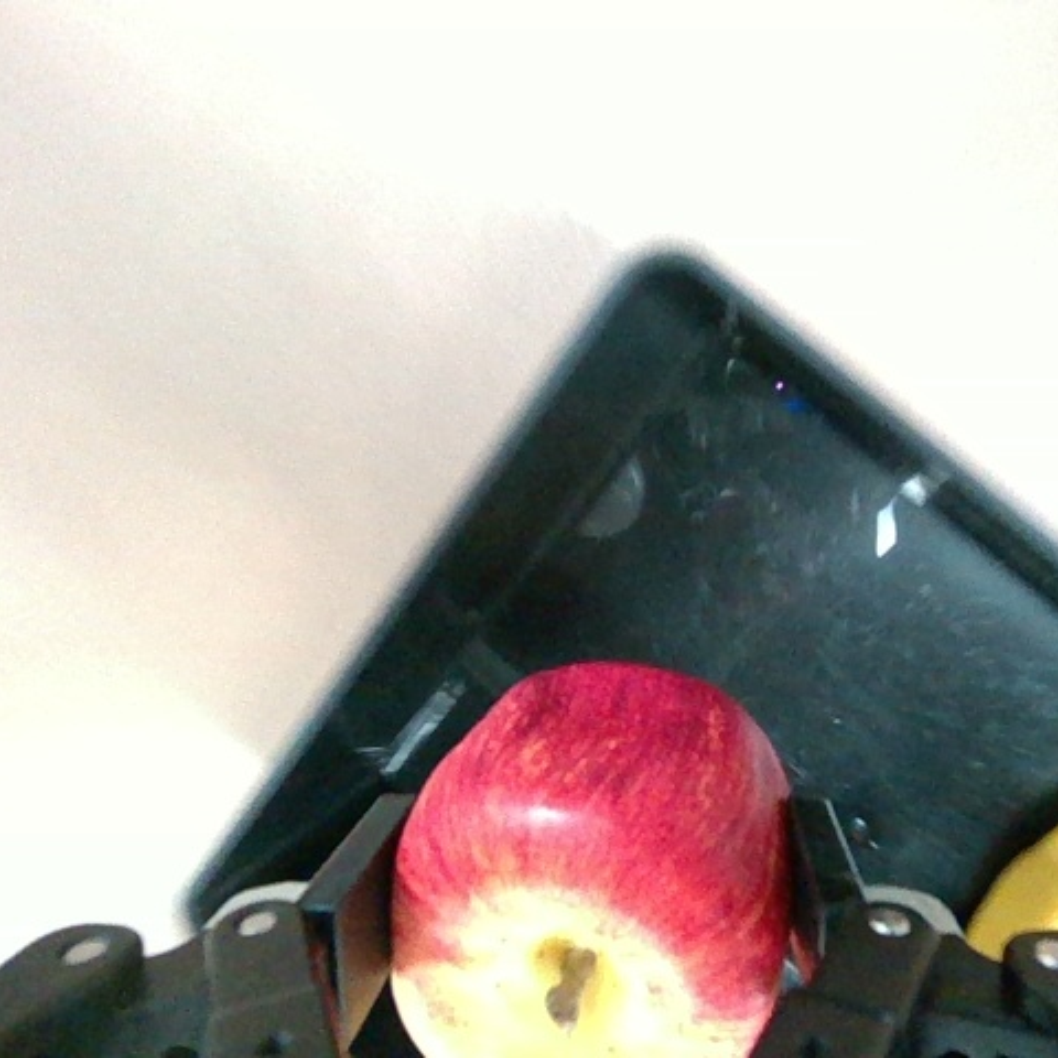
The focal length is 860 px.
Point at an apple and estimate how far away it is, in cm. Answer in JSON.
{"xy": [591, 876], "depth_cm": 12.5}
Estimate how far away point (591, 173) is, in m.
0.282
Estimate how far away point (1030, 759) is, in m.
0.287
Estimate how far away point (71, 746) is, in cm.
37.2
